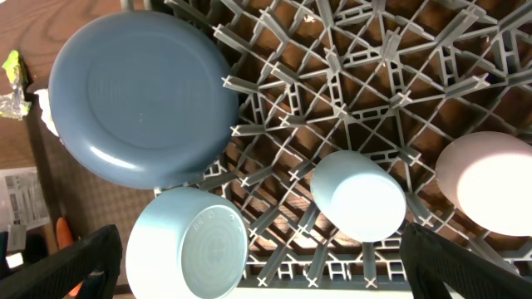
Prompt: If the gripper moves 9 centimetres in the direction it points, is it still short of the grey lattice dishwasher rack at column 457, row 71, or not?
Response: yep

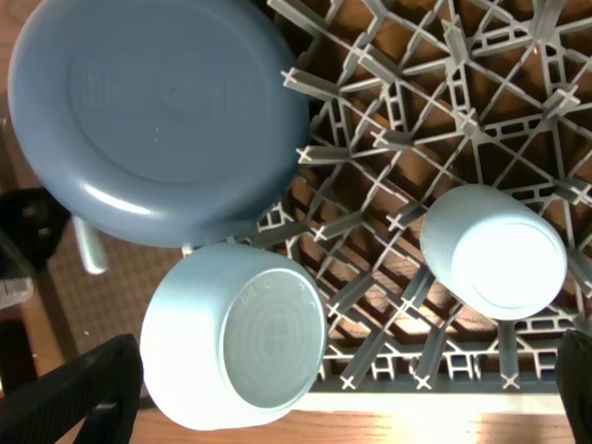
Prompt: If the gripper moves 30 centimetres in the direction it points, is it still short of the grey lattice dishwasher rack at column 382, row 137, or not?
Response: nope

